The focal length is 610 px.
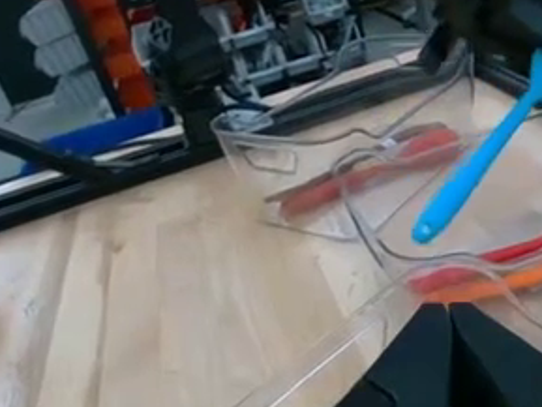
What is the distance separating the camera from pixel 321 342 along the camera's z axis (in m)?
0.433

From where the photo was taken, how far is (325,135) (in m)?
0.778

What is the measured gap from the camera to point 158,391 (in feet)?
1.465

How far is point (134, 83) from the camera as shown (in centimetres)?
269.0

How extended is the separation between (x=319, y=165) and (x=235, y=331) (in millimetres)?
197

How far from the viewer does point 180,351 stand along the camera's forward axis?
1.570 feet

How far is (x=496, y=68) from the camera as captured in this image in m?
0.754

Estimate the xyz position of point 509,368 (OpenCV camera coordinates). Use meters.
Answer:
(0.030, 0.021, 0.071)

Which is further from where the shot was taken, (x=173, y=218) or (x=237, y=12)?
(x=237, y=12)

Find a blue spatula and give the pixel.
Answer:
(484,154)

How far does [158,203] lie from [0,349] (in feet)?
0.777

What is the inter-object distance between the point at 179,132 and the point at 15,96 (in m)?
3.571

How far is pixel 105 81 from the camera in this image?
8.857ft

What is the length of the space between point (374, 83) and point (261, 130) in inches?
6.67

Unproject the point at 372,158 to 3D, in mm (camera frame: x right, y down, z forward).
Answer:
(107, -46, 618)

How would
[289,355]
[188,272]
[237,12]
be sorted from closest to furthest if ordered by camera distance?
[289,355] → [188,272] → [237,12]

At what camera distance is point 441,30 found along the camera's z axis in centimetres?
43.9

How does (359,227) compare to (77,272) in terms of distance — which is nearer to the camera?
(359,227)
